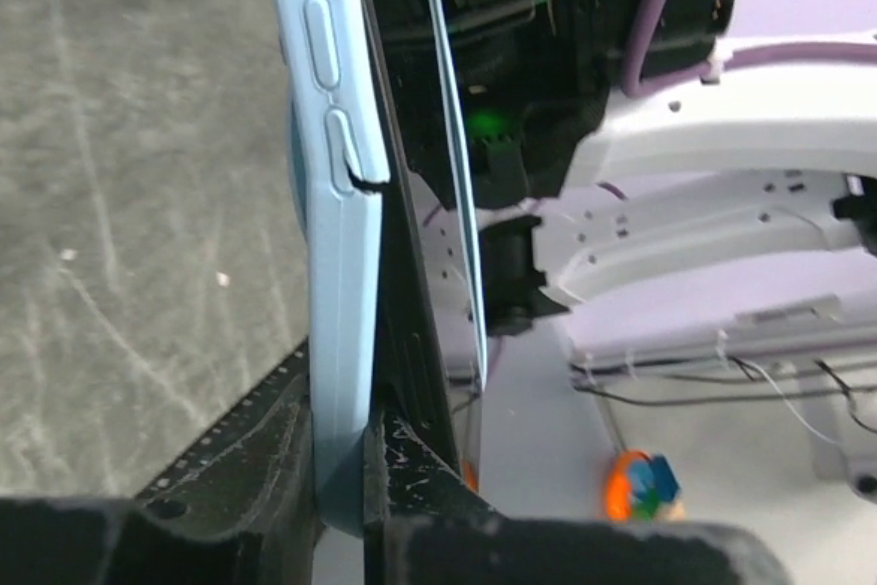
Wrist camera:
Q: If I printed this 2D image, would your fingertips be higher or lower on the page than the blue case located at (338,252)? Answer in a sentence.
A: In the 2D image, the fingertips appear lower than the blue case located at (338,252).
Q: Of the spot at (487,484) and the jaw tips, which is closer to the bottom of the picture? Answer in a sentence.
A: The spot at (487,484) is closer to the bottom edge than the jaw tips.
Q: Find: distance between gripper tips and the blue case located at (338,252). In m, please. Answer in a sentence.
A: The blue case located at (338,252) lies roughly 0.059m from the fingertips.
